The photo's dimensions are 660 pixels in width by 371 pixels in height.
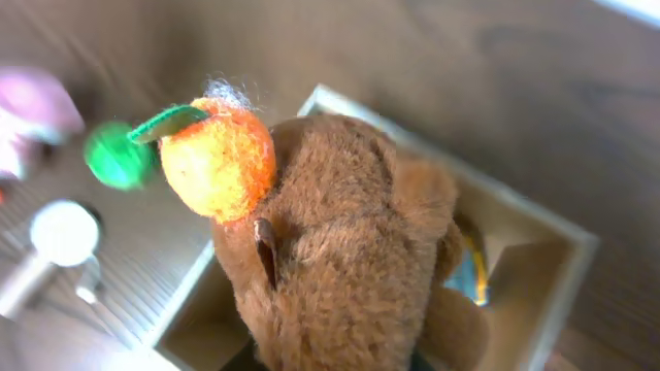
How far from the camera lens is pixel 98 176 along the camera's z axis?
0.30m

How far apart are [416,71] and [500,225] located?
171mm

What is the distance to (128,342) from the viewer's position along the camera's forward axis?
0.29m

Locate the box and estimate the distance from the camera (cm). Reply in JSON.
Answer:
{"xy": [547, 258], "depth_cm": 21.2}

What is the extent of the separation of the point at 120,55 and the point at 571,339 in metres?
0.51

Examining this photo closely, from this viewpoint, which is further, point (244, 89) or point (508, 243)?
point (244, 89)

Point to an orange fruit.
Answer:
(219, 158)

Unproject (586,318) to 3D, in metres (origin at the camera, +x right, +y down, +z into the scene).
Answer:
(0.214, 0.111, 0.273)

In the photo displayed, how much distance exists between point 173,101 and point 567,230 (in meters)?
0.35

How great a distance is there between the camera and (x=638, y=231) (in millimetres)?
286

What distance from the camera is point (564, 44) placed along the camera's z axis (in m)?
0.33

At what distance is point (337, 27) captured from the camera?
348 mm

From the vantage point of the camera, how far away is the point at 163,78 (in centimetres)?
34.6

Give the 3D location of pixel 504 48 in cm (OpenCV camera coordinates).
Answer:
(17.8, -13.5, 33.2)

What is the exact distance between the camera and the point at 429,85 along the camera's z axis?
32.8 centimetres

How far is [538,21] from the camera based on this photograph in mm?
337

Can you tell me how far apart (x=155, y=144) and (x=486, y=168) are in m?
0.31

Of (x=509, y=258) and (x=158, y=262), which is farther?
(x=158, y=262)

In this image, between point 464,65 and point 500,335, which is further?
point 464,65

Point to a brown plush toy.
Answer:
(340, 246)
